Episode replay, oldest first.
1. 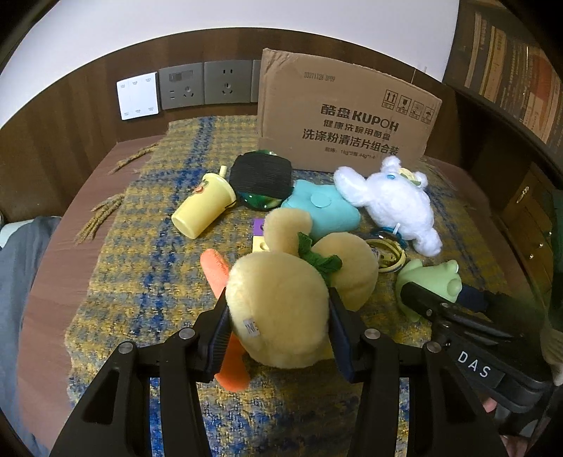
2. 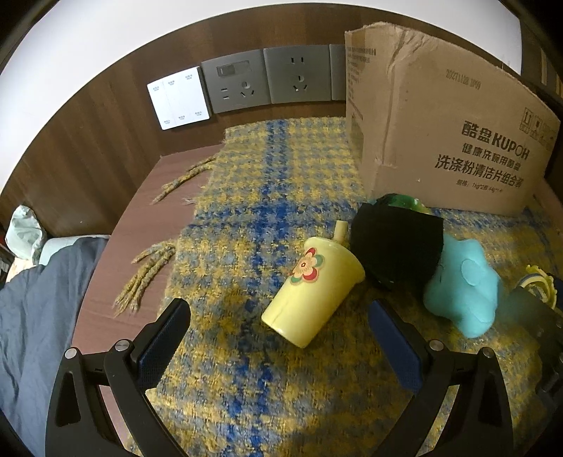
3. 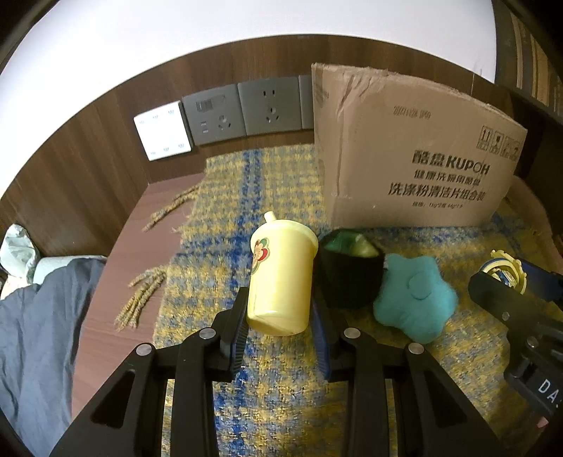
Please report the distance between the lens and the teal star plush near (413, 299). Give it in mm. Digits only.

135

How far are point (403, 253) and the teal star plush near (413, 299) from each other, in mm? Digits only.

62

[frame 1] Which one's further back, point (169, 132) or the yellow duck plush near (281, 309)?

point (169, 132)

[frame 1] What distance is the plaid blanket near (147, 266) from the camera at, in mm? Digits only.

162

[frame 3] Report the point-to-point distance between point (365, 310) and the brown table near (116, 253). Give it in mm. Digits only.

316

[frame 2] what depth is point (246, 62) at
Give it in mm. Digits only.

209

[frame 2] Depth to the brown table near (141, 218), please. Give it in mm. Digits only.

228

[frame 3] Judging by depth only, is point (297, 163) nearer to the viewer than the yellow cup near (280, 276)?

no

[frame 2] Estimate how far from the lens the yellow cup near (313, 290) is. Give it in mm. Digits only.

107

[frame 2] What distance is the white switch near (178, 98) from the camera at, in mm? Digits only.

240

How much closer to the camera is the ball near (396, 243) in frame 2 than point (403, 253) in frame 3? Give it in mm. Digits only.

84

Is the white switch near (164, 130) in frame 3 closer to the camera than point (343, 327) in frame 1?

no

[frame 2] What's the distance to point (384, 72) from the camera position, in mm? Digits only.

95

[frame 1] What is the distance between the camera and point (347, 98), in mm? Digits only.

194

